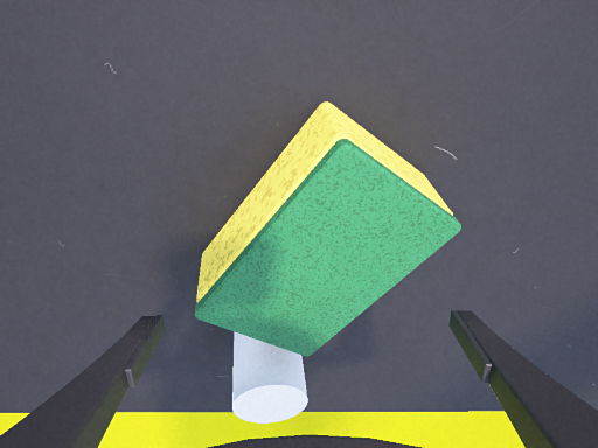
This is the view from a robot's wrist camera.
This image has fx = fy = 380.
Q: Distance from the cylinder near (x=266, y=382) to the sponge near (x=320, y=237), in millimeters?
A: Approximately 82 millimeters
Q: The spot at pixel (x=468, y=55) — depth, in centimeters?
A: Approximately 13.2 centimeters
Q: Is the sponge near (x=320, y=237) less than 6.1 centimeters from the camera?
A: No
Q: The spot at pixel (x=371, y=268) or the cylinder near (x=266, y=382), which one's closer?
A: The spot at pixel (x=371, y=268)
